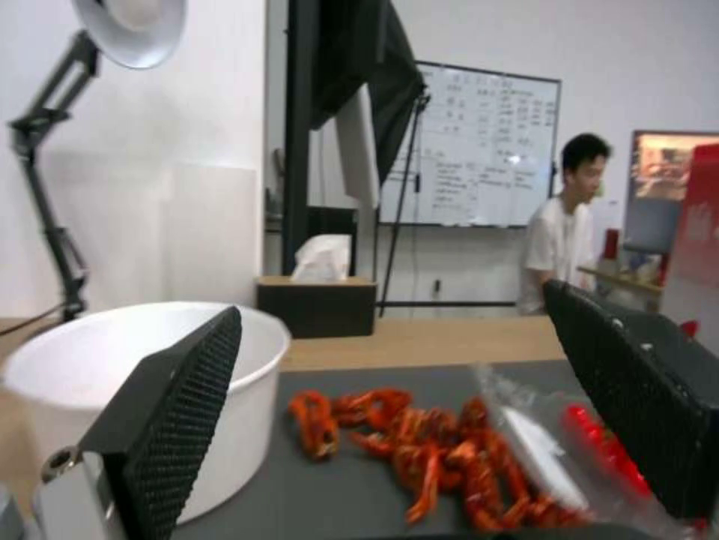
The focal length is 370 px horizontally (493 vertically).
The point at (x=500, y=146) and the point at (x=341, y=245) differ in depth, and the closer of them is the point at (x=341, y=245).
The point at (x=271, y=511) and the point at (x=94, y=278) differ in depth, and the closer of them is the point at (x=271, y=511).
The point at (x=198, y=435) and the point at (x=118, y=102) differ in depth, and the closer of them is the point at (x=198, y=435).
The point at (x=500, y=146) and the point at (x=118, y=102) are 261.6 cm apart.
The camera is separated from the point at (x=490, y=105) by 265.6 cm.
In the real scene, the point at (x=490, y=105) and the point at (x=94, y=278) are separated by 263.2 cm, point to point.
